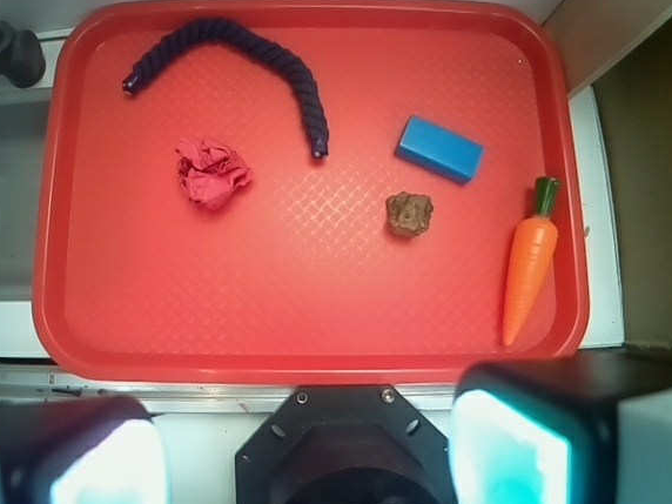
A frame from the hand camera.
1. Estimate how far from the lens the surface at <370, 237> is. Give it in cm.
About 29.9 cm
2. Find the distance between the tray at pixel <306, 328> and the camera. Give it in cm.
About 28.6 cm
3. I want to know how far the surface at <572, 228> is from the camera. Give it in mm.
About 295 mm
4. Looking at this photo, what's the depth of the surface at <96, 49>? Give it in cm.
About 29.6 cm
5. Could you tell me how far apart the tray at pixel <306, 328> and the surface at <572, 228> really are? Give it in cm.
About 21.4 cm
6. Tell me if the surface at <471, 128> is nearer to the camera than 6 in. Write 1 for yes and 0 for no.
0
